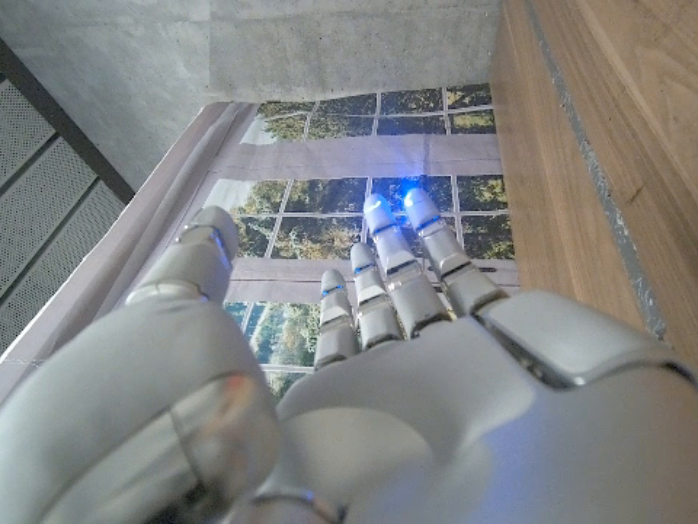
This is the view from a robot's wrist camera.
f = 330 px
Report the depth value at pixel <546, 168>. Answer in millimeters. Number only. 471
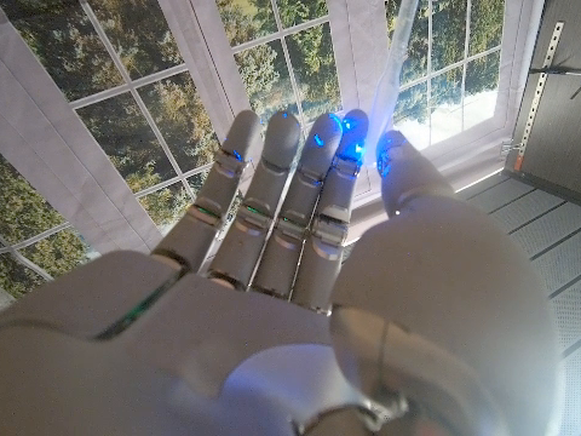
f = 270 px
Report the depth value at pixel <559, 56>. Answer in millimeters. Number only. 1542
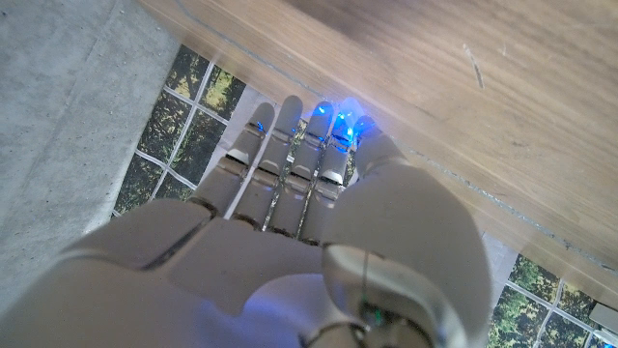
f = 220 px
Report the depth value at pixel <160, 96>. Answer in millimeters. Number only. 643
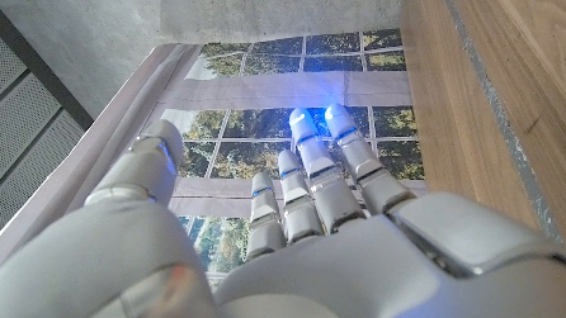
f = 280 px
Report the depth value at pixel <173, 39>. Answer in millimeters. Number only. 1171
